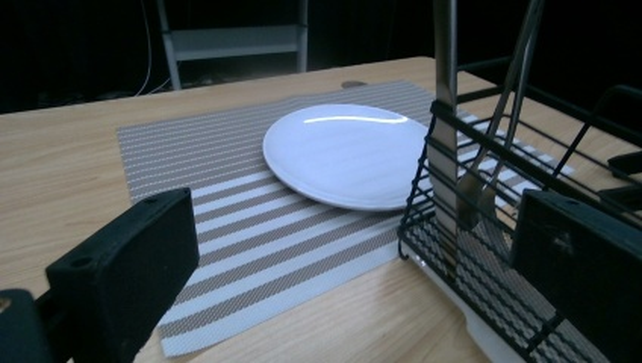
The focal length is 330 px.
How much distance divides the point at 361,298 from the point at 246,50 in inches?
69.99

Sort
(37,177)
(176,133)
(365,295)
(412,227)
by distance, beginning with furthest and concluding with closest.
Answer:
1. (176,133)
2. (37,177)
3. (412,227)
4. (365,295)

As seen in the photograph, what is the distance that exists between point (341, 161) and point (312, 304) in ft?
0.561

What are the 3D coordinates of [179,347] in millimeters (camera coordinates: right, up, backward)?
(-84, -97, -192)

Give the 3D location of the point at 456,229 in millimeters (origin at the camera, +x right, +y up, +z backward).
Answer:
(82, -29, -199)

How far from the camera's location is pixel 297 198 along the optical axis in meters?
0.307

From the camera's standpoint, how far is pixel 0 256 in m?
0.234

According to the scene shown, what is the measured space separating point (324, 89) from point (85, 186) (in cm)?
34.4

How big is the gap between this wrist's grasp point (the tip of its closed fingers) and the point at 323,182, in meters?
0.206

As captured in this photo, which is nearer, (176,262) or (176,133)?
(176,262)

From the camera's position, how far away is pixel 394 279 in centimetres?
24.5

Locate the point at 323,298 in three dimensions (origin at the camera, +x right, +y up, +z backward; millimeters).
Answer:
(1, -81, -227)

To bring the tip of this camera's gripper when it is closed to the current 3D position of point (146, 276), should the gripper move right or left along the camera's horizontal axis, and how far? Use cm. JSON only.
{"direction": "left", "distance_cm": 4.6}

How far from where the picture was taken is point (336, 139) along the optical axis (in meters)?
0.387

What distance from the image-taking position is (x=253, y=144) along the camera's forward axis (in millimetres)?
374

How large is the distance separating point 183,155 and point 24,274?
0.541 feet

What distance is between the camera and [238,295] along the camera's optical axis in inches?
8.79

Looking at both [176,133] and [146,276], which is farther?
[176,133]

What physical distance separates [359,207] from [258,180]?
10.7cm

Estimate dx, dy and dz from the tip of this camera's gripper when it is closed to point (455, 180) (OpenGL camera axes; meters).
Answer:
(0.067, 0.008, -0.075)

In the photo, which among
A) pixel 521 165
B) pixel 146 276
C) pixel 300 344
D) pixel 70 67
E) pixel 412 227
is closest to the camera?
pixel 146 276

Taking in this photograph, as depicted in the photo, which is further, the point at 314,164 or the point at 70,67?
the point at 70,67

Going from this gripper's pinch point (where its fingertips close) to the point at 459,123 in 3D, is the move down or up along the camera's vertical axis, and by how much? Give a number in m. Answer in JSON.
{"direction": "up", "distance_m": 0.037}

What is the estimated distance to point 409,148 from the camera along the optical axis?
1.257 feet

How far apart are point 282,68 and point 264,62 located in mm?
128

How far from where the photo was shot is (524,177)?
1.130 feet

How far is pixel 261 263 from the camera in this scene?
24.5 cm
